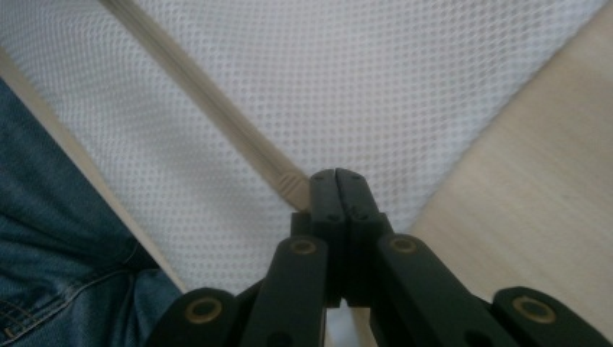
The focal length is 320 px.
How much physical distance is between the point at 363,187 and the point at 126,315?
22.9 centimetres

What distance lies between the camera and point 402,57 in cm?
14.0

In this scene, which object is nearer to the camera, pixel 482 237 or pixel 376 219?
pixel 376 219

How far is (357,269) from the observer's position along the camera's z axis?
0.07 metres

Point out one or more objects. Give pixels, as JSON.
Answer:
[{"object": "band", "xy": [203, 99]}]

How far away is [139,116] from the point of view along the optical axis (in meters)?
0.15

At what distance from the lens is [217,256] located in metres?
0.14

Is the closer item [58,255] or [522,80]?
[522,80]

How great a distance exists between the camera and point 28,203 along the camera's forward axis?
23.3cm

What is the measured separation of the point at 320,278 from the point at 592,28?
155 millimetres

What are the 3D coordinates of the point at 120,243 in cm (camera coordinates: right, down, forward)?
(-15.9, 6.1, 26.9)

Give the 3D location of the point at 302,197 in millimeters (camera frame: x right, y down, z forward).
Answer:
(-1, 9, 120)

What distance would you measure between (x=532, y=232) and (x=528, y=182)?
2.0cm

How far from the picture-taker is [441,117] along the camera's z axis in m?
0.13

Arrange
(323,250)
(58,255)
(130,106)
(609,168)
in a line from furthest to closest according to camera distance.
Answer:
(58,255), (130,106), (609,168), (323,250)

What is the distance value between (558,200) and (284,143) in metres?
0.11

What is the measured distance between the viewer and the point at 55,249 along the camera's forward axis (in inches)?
9.33

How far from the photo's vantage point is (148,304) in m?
0.22
